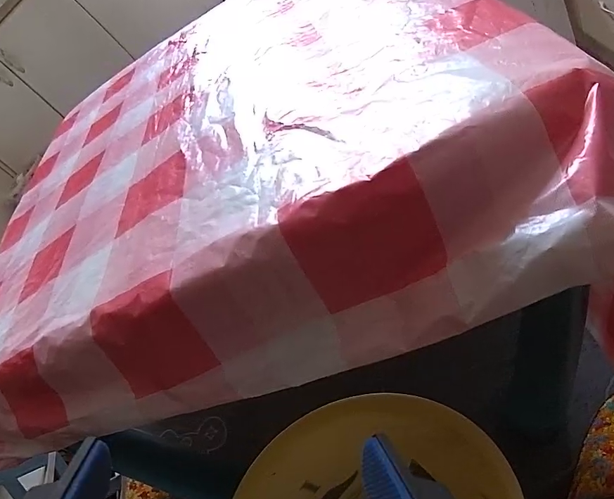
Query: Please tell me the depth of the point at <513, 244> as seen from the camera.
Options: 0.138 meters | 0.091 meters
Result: 0.138 meters
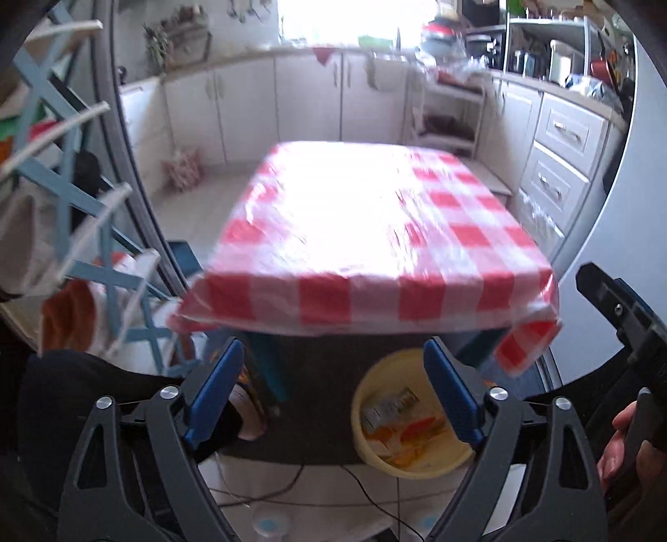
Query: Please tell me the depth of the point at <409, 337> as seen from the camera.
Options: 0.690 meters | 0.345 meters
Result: 0.690 meters
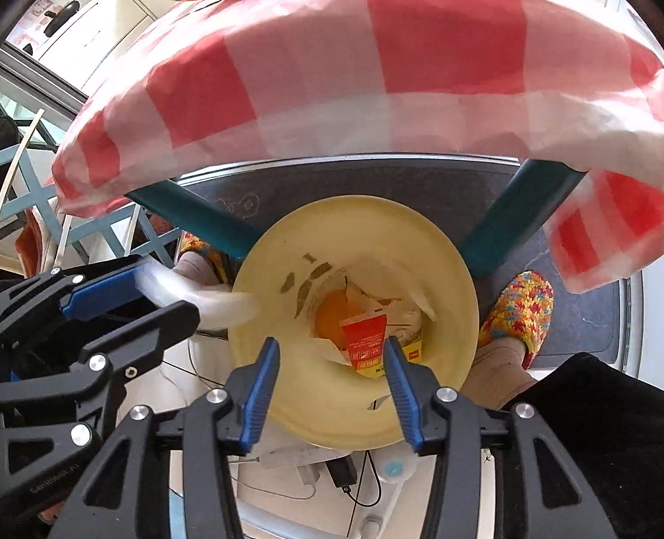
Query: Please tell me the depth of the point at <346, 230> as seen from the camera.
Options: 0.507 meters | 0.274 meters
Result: 0.274 meters
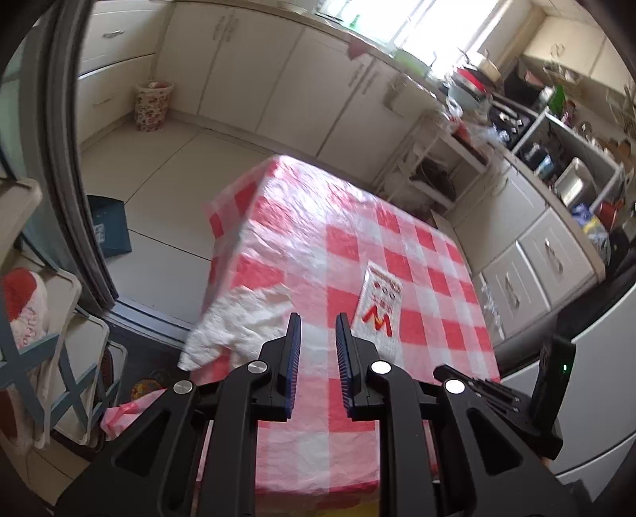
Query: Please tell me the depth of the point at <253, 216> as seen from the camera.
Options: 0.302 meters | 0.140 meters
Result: 0.302 meters
